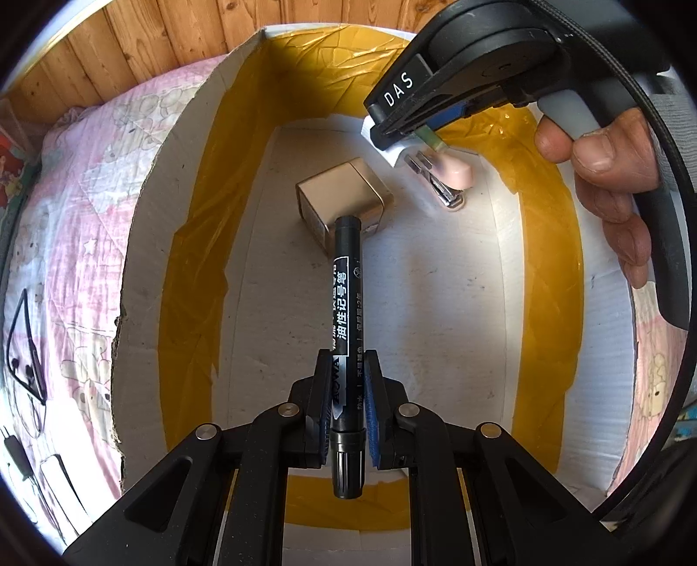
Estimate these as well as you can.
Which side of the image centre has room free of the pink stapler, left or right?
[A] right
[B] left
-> [B]
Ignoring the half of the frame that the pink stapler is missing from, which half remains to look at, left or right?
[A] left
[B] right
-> [B]
